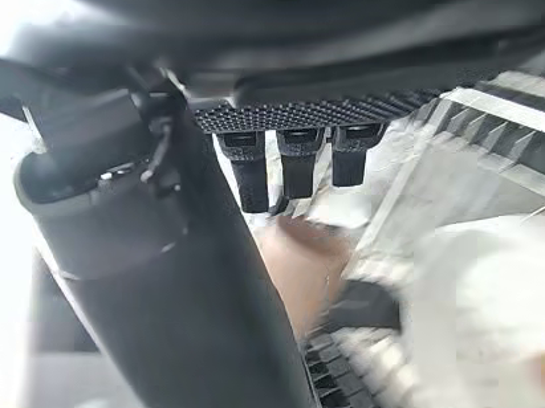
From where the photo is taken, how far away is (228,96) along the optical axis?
6.3 centimetres

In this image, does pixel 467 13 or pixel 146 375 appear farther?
pixel 146 375

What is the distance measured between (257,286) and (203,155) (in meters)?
0.028

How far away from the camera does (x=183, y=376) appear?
7.5 centimetres

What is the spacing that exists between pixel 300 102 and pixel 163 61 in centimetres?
2.2

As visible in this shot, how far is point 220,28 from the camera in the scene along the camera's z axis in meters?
0.049

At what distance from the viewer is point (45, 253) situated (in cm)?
6.2

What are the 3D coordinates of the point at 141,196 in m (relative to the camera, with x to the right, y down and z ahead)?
(-0.020, -0.001, 0.060)

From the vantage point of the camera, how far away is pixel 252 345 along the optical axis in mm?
78

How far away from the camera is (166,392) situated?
0.075 metres

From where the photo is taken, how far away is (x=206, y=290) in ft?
0.228

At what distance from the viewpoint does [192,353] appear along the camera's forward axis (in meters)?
0.073

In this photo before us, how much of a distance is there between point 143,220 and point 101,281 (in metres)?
0.013

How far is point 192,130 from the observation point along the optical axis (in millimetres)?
66

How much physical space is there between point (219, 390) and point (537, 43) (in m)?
0.076

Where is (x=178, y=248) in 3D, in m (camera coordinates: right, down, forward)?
(-0.015, 0.007, 0.065)

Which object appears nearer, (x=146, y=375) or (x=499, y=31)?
(x=499, y=31)

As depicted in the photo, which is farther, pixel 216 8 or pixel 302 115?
pixel 302 115

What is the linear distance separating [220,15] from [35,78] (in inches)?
1.16

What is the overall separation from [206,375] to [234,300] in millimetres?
17

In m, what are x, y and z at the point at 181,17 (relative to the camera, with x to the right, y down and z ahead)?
(-0.011, -0.022, 0.048)
